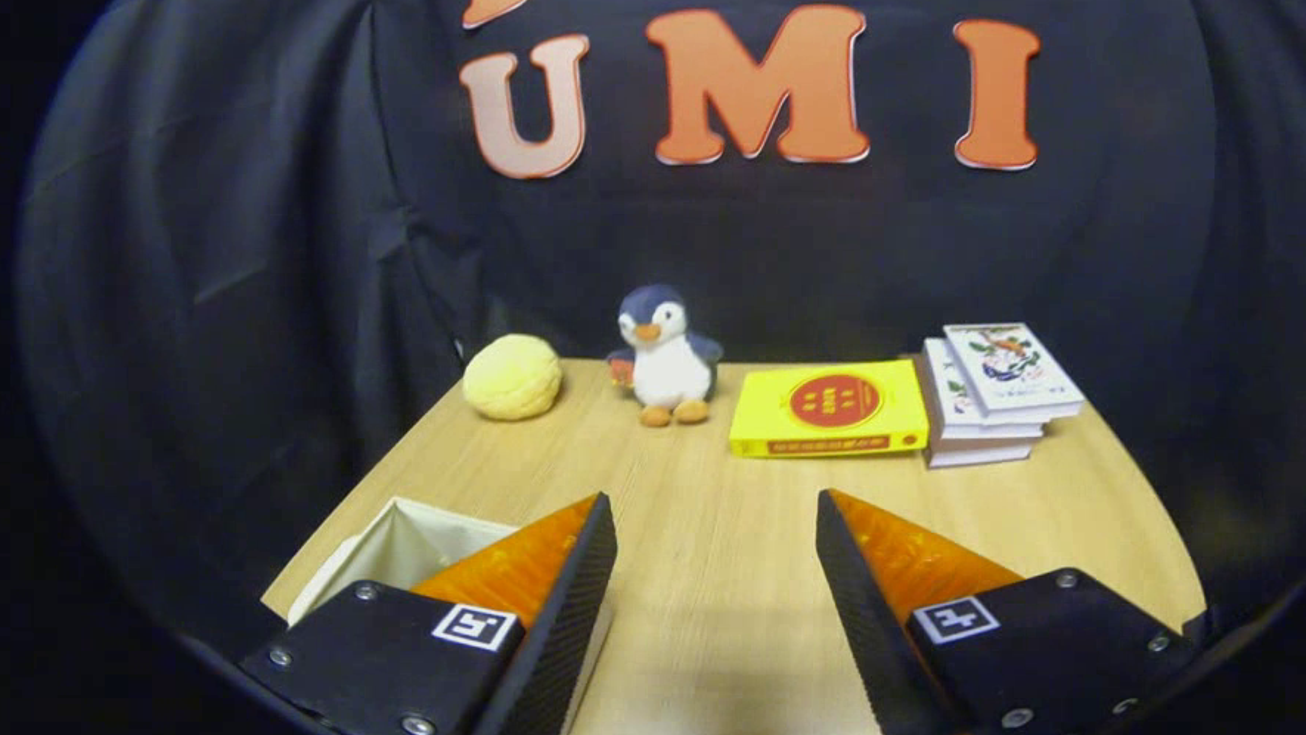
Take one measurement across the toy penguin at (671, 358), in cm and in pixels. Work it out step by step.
Actual size ≈ 14.0 cm
Edge pixels: (624, 348), (714, 368)
Apparent size = sqrt((714 - 624)^2 + (368 - 348)^2) = 92 px
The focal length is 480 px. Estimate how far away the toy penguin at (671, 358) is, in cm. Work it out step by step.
Distance from the camera = focal length * actual size / apparent size = 480 * 14.0 / 92 = 73.0 cm
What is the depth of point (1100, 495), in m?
0.429
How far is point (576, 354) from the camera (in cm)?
109.0
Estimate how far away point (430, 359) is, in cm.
110.0
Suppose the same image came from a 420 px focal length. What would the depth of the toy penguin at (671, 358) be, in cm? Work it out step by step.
Distance from the camera = focal length * actual size / apparent size = 420 * 14.0 / 92 = 63.9 cm
